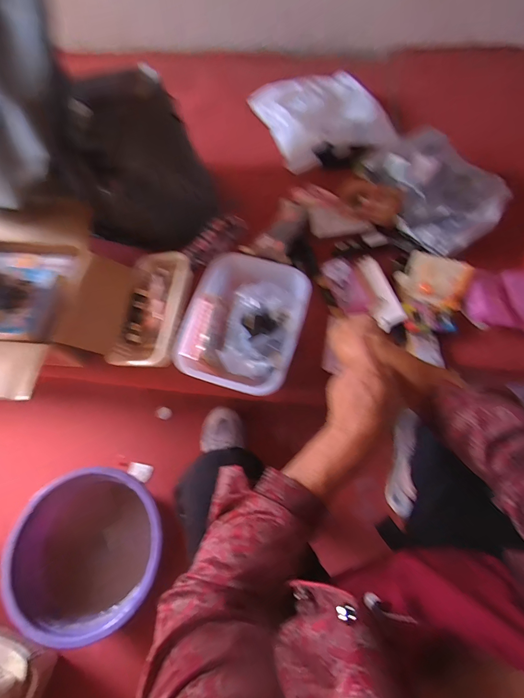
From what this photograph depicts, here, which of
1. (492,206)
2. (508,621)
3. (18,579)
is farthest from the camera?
(492,206)

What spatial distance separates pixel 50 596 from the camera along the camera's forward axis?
25.30 inches

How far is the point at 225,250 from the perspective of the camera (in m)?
0.815

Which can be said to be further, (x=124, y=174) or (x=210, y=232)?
(x=210, y=232)

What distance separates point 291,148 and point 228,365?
0.707 meters

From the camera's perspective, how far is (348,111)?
1018mm

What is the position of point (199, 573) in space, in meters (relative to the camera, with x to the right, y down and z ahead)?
(-0.054, 0.196, 0.291)

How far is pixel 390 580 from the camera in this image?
0.288 m

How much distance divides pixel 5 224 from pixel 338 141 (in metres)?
0.853

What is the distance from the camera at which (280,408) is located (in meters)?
0.823

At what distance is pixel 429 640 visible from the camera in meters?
0.226

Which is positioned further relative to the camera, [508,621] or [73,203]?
[73,203]

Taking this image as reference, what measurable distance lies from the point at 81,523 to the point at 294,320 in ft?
1.998

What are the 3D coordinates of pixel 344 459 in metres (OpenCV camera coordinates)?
(0.081, 0.109, 0.330)

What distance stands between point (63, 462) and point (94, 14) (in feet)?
5.497

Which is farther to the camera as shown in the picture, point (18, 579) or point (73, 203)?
point (73, 203)

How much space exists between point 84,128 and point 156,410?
621mm

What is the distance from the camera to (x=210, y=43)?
145.7 centimetres

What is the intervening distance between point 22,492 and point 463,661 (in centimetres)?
91.4

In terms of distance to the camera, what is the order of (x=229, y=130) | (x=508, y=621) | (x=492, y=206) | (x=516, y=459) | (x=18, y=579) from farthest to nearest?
1. (x=229, y=130)
2. (x=492, y=206)
3. (x=18, y=579)
4. (x=516, y=459)
5. (x=508, y=621)

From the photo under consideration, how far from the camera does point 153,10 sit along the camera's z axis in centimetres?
132.8

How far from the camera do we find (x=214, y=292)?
726 mm

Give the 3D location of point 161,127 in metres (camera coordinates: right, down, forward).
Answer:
(-0.208, -0.461, 0.695)
